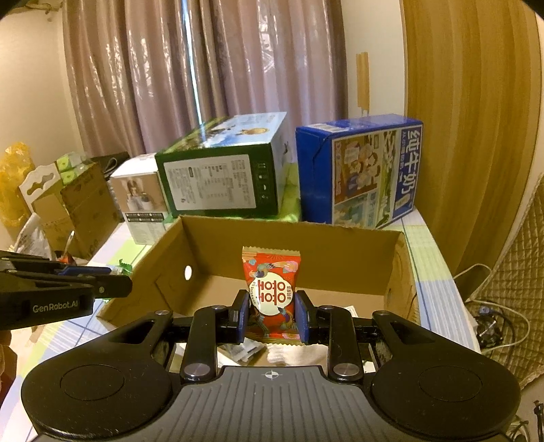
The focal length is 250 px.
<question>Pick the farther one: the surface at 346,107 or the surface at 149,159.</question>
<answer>The surface at 346,107.</answer>
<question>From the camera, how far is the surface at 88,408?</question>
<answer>34 millimeters.</answer>
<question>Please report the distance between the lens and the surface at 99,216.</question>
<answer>1154 millimeters.</answer>
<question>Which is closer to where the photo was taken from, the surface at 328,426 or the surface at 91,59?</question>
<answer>The surface at 328,426.</answer>
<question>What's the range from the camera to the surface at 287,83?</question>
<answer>1170 millimeters.</answer>
